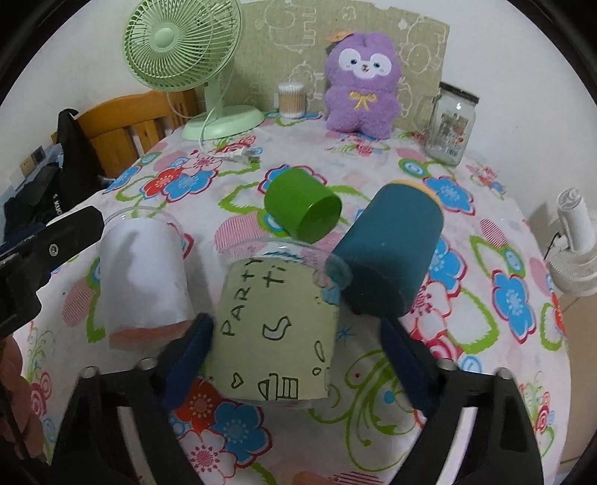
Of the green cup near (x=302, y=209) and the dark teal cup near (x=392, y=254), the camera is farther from the green cup.
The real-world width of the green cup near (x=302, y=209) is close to 2.6 inches.
